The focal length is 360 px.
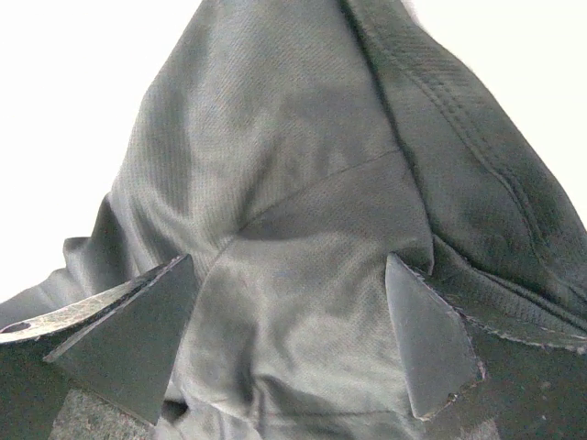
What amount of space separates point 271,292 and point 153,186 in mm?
71

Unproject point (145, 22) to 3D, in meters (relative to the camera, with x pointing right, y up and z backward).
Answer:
(-0.061, 0.077, -0.140)

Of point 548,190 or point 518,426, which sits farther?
point 548,190

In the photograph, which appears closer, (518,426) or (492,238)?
(518,426)

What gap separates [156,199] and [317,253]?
0.078 meters

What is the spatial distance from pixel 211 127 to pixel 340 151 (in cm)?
5.2

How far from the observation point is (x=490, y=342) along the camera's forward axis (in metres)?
0.065

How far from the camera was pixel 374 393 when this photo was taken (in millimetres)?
168

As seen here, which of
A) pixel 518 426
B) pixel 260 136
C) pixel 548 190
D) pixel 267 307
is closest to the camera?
pixel 518 426

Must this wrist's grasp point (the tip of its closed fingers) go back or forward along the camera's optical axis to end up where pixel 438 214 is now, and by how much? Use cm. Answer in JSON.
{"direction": "back", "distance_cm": 2.3}

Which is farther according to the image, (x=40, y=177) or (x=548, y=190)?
(x=40, y=177)

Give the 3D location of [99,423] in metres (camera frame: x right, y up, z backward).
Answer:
(-0.046, -0.047, -0.082)

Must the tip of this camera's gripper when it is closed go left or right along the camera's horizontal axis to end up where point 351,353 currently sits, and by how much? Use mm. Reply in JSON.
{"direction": "right", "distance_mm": 28}

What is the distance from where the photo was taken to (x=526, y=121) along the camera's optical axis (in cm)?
10.8

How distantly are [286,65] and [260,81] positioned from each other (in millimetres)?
11

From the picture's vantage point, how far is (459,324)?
78mm

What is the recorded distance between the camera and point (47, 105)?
184 millimetres

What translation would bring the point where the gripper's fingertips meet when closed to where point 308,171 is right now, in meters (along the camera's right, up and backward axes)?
(0.008, 0.036, 0.013)

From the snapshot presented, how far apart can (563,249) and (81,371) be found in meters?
0.140

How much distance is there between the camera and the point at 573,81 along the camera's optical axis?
9.9 cm

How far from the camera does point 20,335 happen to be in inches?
2.66

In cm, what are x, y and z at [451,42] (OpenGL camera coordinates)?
(4.5, 5.2, -10.6)

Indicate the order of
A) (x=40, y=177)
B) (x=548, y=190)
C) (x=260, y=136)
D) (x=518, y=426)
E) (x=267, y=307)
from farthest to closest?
(x=40, y=177) > (x=267, y=307) > (x=260, y=136) > (x=548, y=190) > (x=518, y=426)

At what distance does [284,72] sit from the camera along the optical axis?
125 mm

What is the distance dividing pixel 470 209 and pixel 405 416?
0.355ft

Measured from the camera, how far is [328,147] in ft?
0.426

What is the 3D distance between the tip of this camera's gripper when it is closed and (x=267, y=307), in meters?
0.032
